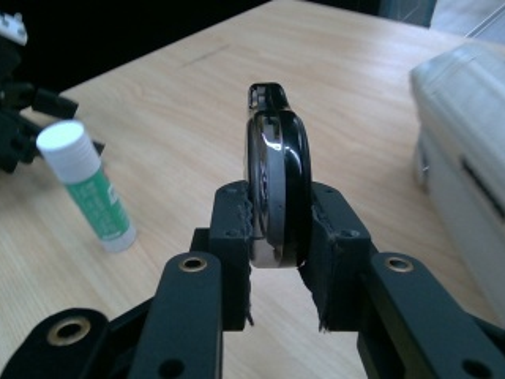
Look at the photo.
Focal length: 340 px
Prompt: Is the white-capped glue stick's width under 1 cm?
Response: no

